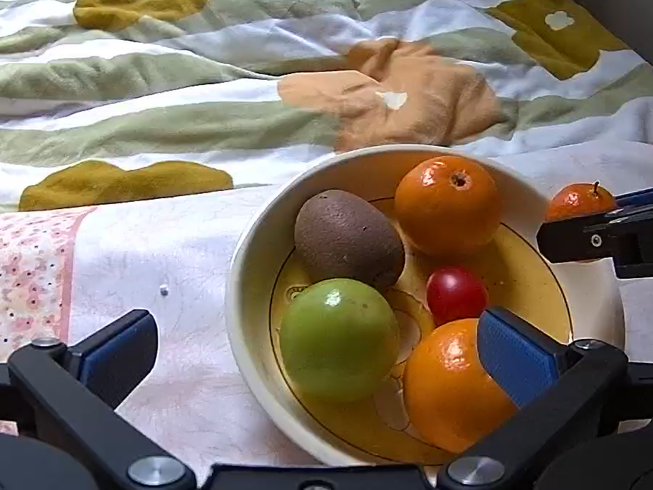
Q: How far is the green fruit at (339,329) from me, looking through this camera?
A: 21.7 centimetres
Q: narrower than 3 centimetres, the green fruit at (339,329)?
A: no
